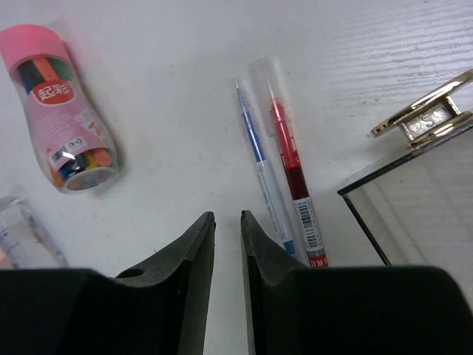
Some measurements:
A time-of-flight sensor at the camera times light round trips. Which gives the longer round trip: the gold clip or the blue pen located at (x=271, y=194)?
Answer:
The blue pen.
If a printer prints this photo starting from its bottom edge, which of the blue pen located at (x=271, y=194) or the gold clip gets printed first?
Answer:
The blue pen.
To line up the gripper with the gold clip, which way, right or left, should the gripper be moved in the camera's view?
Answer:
Right.
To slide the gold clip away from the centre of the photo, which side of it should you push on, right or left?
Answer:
Left.
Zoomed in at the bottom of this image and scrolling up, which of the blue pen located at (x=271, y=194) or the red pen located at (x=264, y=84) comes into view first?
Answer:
The blue pen.
